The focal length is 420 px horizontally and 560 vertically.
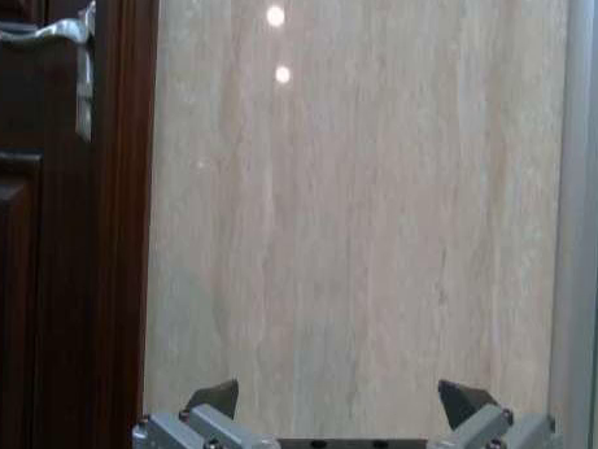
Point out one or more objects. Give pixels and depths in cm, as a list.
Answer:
- door handle (65, 30): 56.5 cm

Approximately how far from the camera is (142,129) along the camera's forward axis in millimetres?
487

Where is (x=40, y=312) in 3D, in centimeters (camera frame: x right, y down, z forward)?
(-36.2, 9.3, 59.6)

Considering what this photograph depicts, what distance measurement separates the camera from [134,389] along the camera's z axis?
1.563ft

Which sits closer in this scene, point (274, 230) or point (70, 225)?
point (274, 230)

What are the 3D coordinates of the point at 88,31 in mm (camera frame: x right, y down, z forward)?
(-281, -193, 581)

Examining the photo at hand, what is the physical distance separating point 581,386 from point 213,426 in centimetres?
48.4

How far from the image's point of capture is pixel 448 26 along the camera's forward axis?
0.51 m

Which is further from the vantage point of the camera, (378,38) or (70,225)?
(70,225)

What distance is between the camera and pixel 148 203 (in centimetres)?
48.9

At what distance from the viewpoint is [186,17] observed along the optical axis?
508 mm

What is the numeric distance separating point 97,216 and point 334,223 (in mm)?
273

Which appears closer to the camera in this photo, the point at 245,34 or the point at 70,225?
the point at 245,34

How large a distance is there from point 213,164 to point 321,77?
5.90 inches

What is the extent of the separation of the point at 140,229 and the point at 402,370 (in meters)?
0.33

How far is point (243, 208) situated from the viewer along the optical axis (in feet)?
1.65

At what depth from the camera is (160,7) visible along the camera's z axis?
0.51 meters

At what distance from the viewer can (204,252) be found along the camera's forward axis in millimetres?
503
